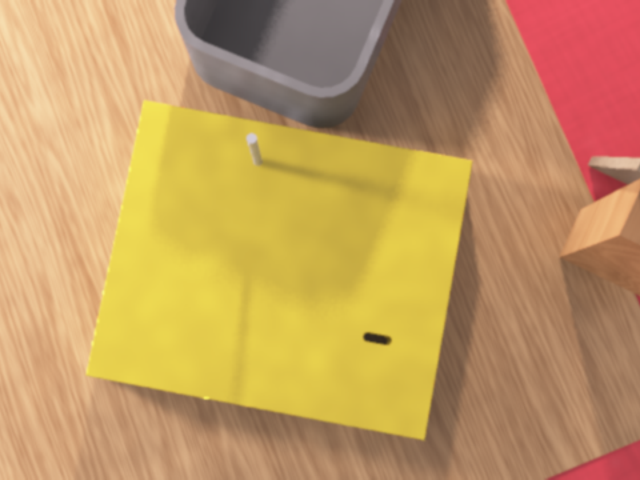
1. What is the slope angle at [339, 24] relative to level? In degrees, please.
0 deg
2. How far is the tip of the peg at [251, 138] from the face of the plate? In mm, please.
61 mm
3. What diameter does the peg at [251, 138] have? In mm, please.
5 mm
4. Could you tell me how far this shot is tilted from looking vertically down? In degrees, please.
6 deg
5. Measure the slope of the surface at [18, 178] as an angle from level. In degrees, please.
0 deg
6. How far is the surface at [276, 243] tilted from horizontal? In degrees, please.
0 deg
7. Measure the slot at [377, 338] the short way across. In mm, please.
5 mm
